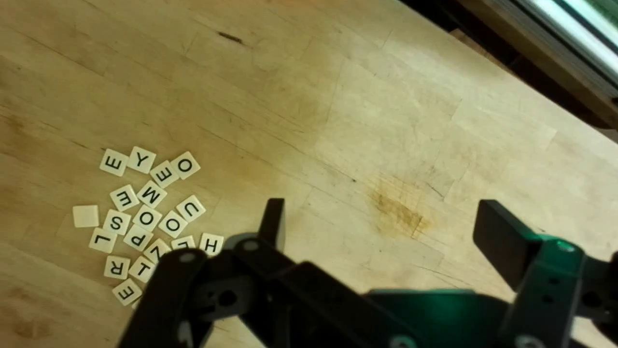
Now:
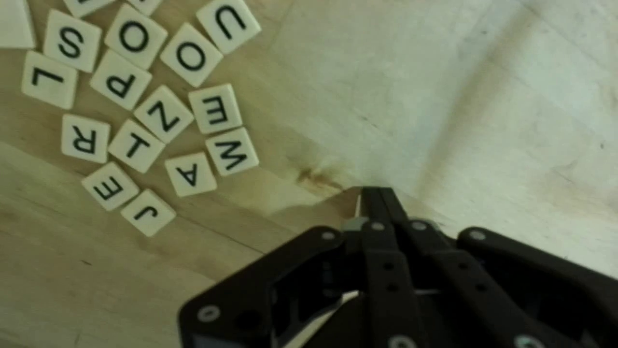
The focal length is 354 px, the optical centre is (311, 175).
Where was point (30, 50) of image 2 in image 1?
[96, 227]
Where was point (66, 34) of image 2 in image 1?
[115, 219]
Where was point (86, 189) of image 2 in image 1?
[114, 294]
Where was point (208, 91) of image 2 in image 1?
[181, 239]
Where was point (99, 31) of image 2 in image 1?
[130, 216]
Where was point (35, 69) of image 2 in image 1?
[97, 236]
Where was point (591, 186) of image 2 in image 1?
[381, 271]
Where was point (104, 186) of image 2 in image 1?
[123, 291]
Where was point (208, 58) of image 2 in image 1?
[181, 225]
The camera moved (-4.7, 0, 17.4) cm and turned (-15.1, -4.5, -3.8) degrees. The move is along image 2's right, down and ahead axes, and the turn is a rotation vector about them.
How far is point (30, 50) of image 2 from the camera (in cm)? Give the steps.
Match in image 1: (96, 227)
Lens distortion: small
Without the rotation = (96, 227) rotated by (15.1, 4.5, 3.8) degrees = (132, 120)
Shift in x = 132 - 30 = 102 px
Pixels from centre = 132 - 311 = -179 px
Depth = (focal length * move right - pixels from centre * move ahead) / shift = (354 * (-4.7) - (-179) * 17.4) / 102 = (-1663.8 - (-3114.6)) / 102 = 1450.8 / 102 = 14.2 cm
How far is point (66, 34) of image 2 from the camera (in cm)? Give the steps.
Match in image 1: (115, 219)
Lens distortion: small
Without the rotation = (115, 219) rotated by (15.1, 4.5, 3.8) degrees = (149, 113)
Shift in x = 149 - 66 = 83 px
Pixels from centre = 149 - 311 = -162 px
Depth = (focal length * move right - pixels from centre * move ahead) / shift = (354 * (-4.7) - (-162) * 17.4) / 83 = (-1663.8 - (-2818.8)) / 83 = 1155 / 83 = 13.9 cm
